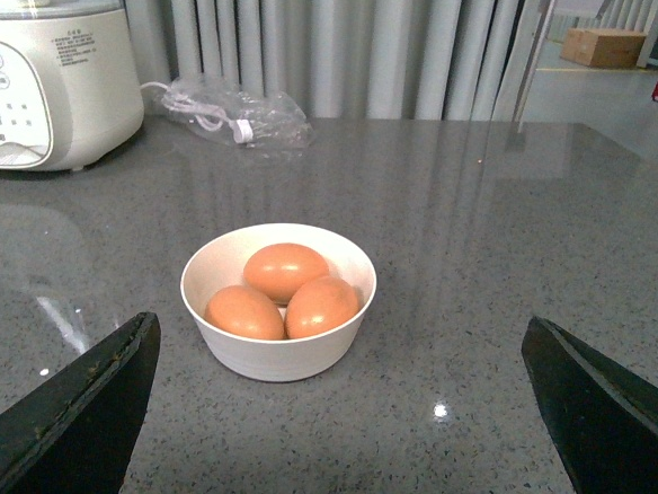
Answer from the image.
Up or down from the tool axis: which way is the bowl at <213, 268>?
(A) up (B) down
(B) down
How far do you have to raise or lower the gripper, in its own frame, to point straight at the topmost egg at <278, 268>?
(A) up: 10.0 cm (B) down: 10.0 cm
(B) down: 10.0 cm
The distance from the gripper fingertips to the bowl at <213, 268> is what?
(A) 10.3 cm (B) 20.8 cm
(B) 20.8 cm
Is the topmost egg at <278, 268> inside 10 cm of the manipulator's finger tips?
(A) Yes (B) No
(B) No
